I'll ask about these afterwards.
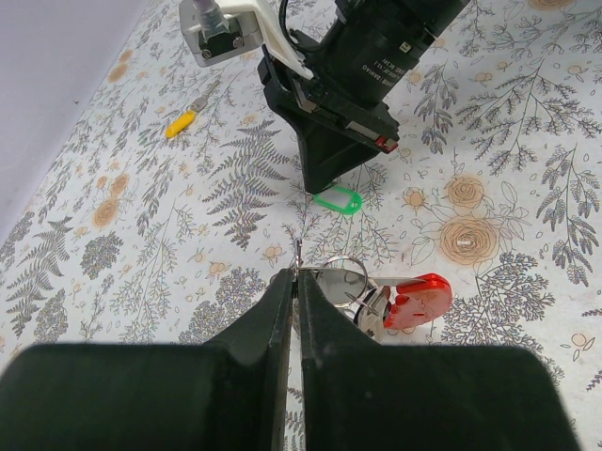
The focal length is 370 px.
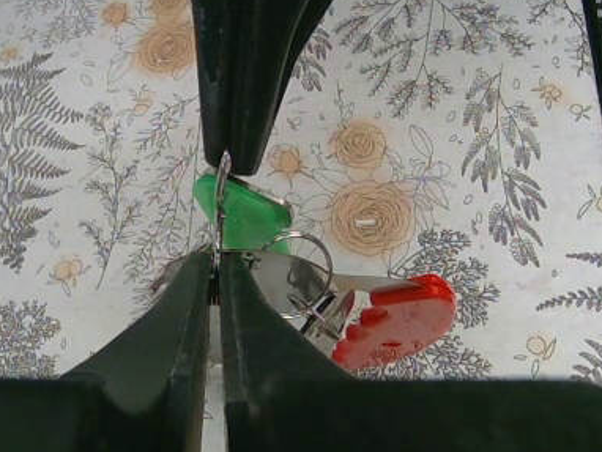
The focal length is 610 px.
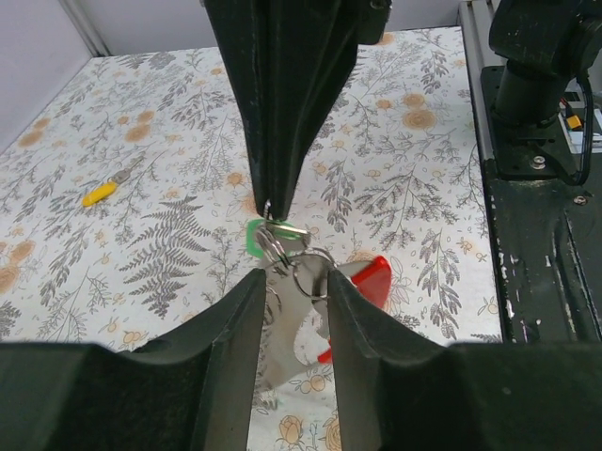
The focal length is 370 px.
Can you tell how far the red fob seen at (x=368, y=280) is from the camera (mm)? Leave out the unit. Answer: 173
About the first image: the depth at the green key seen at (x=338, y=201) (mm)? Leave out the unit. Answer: 327
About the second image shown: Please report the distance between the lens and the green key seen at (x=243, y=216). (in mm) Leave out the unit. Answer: 143
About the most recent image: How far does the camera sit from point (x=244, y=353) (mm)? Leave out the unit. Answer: 100
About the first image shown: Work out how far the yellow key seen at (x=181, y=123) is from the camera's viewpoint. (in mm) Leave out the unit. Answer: 465
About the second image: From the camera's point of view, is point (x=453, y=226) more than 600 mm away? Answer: no
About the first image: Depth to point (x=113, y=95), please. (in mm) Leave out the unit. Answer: 575
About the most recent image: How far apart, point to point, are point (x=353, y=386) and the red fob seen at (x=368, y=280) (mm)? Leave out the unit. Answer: 92
